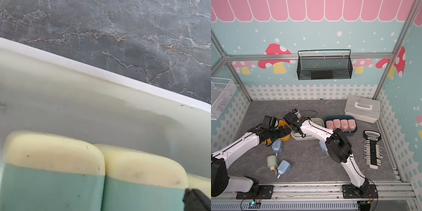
The spot at x=208, y=145 or the spot at x=67, y=207: which one is farther away from the camera? Tell me briefly.
=> The spot at x=208, y=145 is more distant.
How far would I have to move to get from the spot at x=185, y=119 to the spot at x=32, y=41 in a straight line? Tell me briefly.
=> I'd say 0.144 m.
Depth order question: does the spot at x=99, y=122 come after the spot at x=169, y=54 going away from the camera? Write 1 for yes and 0 for no.
=> 0
Measure how much further back the spot at x=122, y=9 is relative to the spot at x=185, y=119. Tell me briefly.
=> Depth difference is 0.040 m.
Give an estimate of the distance between the spot at x=67, y=207 and the spot at x=208, y=145. Tell me briefly.
=> Estimated: 0.142 m.
Is the spot at x=32, y=41 nearer than 0.3 m to the camera or not? Write 1 for yes and 0 for no.
=> 1
